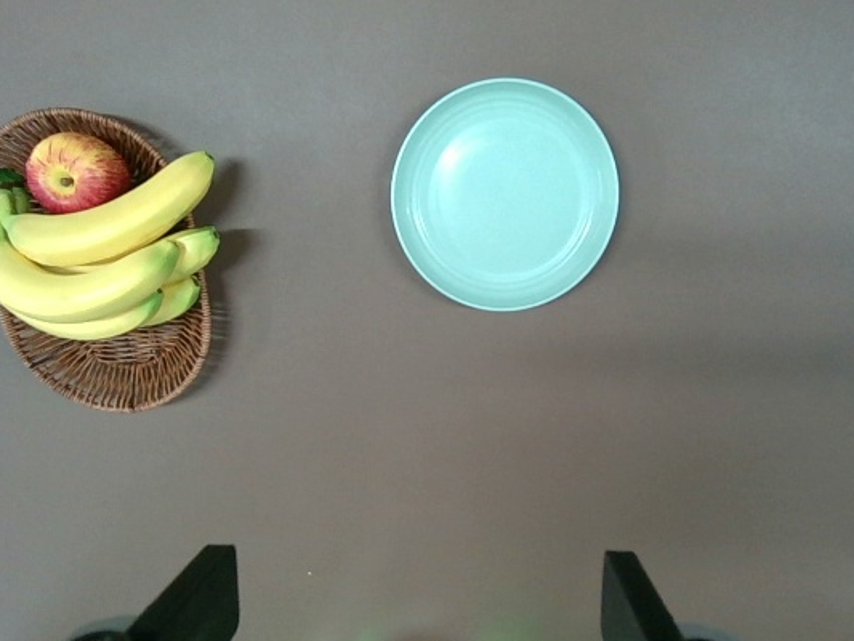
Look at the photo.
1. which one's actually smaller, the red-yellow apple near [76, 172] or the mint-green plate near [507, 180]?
red-yellow apple
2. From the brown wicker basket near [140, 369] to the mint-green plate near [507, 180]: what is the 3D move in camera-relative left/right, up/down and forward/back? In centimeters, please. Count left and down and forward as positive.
(-36.3, -17.2, -6.0)
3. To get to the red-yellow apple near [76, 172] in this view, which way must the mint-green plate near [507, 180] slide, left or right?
left
